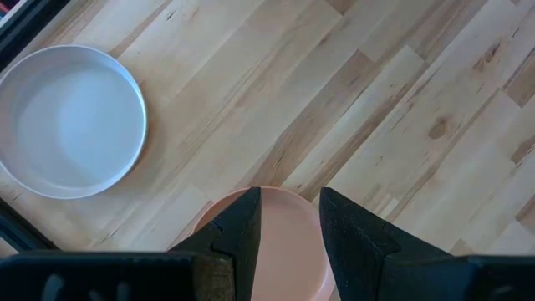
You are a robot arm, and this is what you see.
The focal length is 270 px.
the white plate near 73,112 offset from gripper (L/R) = left 261 mm
the white plate near 73,112 z-depth = 342 mm
